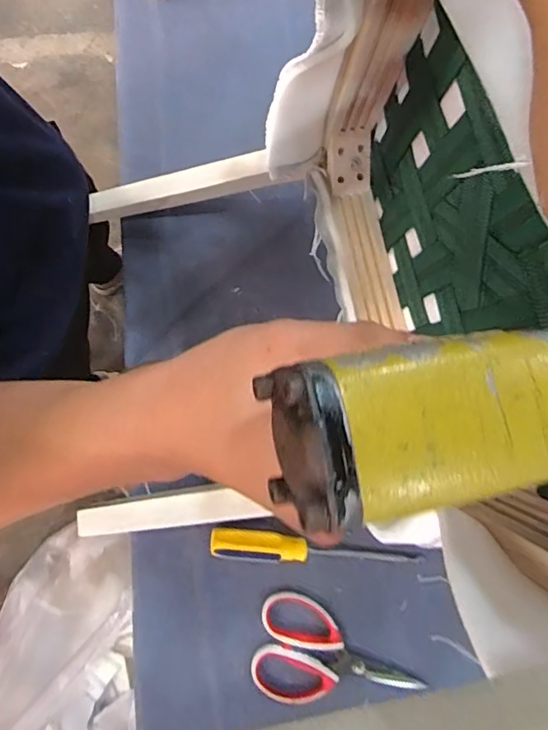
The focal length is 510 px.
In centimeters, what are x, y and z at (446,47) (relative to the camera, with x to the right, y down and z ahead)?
(14.3, -26.5, 38.2)

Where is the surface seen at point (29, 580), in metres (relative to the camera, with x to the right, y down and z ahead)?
(-0.555, 0.441, 1.241)

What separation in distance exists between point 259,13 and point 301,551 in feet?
2.585

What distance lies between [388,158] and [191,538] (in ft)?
1.656

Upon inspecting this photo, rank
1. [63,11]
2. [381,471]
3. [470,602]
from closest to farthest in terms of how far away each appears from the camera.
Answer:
[381,471]
[470,602]
[63,11]

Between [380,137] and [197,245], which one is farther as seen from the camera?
[197,245]

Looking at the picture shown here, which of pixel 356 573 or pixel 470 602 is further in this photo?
pixel 356 573

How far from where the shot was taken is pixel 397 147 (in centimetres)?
51.7

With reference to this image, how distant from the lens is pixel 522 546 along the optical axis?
37.1 centimetres

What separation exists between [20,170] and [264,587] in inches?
22.20

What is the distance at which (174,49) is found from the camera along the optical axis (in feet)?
2.437

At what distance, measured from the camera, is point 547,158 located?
0.177 metres

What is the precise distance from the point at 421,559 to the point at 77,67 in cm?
159.5

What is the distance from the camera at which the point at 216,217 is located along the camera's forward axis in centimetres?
70.6

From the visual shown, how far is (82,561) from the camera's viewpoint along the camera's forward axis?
1.153 meters

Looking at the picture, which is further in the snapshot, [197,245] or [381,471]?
[197,245]

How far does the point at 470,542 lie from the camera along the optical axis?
388 mm

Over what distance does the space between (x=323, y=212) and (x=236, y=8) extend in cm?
42.5

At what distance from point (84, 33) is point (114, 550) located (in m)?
1.507

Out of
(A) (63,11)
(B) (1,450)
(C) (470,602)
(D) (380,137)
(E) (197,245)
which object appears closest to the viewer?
(B) (1,450)

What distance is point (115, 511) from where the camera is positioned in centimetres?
63.5

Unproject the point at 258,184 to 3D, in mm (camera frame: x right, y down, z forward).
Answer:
(-25, -259, 669)

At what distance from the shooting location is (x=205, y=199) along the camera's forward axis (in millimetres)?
703
